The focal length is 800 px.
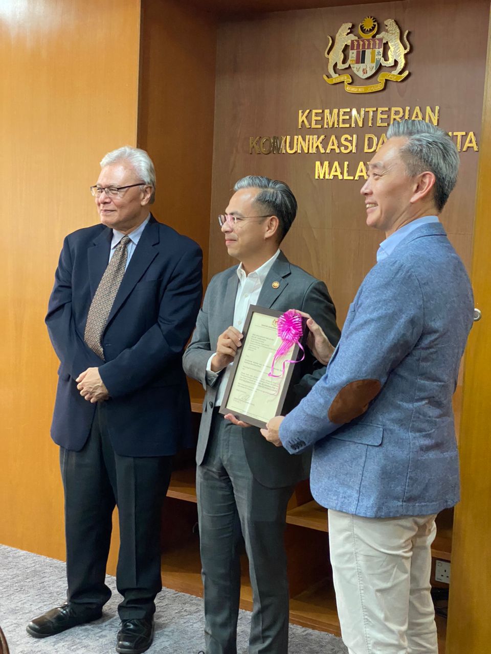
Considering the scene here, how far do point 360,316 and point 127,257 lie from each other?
4.68ft

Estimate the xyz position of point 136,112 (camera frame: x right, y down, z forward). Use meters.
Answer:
(-0.47, -0.93, 3.44)

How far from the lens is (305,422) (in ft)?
6.33

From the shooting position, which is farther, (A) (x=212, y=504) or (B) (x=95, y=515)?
(B) (x=95, y=515)

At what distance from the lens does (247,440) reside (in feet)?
8.27

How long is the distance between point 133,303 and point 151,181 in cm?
47

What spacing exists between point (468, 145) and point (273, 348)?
1.61m

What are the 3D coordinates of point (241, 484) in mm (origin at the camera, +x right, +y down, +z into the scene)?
(-12, 505, 2553)

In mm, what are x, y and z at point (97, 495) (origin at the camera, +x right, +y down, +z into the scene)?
(-579, 661, 3115)

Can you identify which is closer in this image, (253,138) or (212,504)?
(212,504)

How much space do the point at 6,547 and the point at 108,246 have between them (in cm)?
173

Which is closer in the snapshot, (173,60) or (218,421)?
(218,421)

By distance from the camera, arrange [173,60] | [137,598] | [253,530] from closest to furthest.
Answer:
[253,530], [137,598], [173,60]

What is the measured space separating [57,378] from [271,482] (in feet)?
5.19

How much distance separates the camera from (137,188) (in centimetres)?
300

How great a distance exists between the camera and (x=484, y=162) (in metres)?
2.66

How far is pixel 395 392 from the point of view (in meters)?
1.86

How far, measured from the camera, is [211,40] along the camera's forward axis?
3.93m

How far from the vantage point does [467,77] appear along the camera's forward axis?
11.2 ft

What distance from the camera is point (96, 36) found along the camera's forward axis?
354 centimetres

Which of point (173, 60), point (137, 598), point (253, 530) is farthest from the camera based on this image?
point (173, 60)

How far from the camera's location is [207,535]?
8.77 feet

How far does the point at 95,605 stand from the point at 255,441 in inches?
45.6
